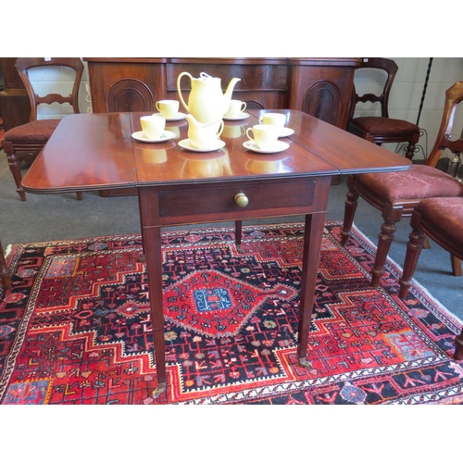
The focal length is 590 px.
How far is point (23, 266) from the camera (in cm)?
274.8
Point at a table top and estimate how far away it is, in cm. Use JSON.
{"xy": [172, 163], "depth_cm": 181.2}
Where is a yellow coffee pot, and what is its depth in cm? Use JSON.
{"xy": [206, 97], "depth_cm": 193.6}
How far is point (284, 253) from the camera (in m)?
2.93
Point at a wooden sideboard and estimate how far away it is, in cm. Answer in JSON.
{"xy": [253, 85], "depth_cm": 347.9}
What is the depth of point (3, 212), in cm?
333.7
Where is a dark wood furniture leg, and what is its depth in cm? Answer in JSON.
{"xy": [153, 278], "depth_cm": 185.7}
